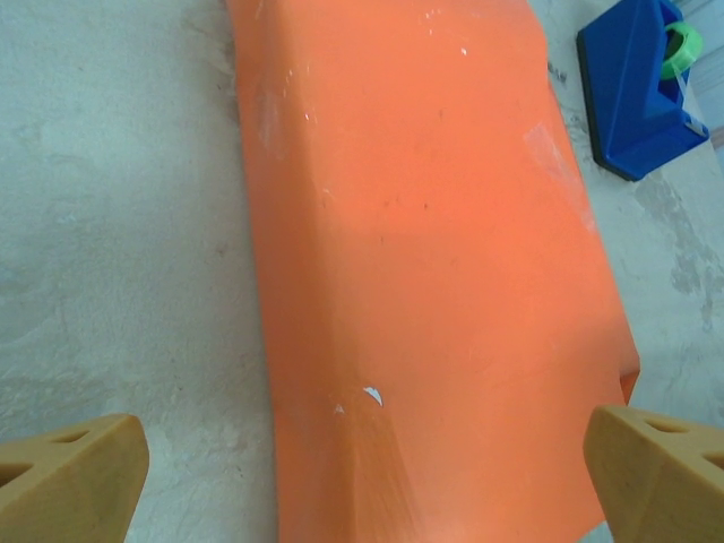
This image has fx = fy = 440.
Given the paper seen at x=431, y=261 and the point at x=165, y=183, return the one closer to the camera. The paper seen at x=431, y=261.
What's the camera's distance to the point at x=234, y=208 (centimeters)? 19.8 cm.
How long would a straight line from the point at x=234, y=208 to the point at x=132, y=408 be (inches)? 3.6 in.
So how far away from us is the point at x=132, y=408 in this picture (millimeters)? 157 mm.
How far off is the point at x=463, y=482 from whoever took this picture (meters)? 0.137 m.
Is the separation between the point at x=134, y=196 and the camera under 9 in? Yes.
